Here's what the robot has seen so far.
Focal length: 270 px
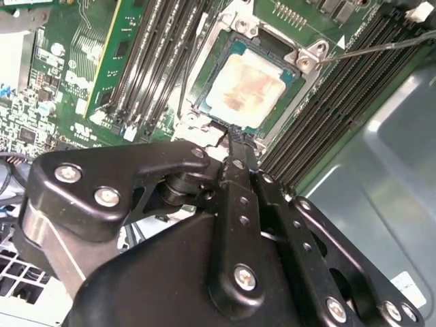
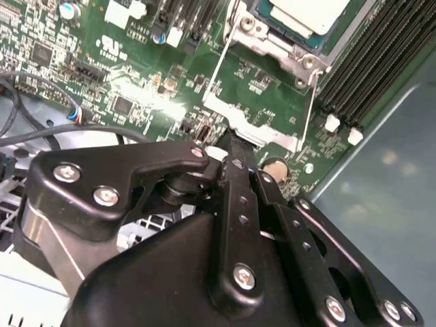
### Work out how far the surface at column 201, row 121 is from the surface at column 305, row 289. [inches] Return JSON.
{"value_in": 6}

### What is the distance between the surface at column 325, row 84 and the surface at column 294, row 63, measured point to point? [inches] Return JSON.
{"value_in": 1}

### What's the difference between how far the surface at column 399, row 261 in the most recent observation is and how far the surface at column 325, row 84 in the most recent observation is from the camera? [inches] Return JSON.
{"value_in": 3}

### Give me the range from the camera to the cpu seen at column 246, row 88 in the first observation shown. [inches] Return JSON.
{"value_in": 7}

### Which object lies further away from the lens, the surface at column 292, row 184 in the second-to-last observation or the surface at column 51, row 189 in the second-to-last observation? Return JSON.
{"value": "surface at column 292, row 184 in the second-to-last observation"}

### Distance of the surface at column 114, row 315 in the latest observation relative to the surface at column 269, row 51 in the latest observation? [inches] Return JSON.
{"value_in": 6}

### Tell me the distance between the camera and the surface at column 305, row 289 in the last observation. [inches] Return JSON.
{"value_in": 3}

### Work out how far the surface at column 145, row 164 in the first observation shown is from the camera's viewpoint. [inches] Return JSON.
{"value_in": 4}

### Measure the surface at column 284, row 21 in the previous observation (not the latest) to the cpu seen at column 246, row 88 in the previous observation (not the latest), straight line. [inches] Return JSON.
{"value_in": 2}

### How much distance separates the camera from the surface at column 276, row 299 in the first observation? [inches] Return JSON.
{"value_in": 3}

